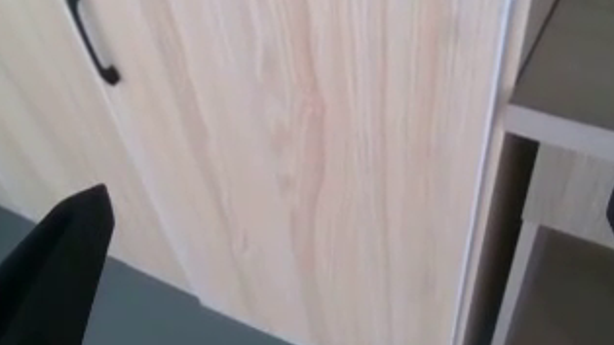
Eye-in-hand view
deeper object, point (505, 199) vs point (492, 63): point (505, 199)
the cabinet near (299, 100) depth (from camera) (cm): 59.1
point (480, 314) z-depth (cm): 78.8
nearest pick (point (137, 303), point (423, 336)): point (423, 336)
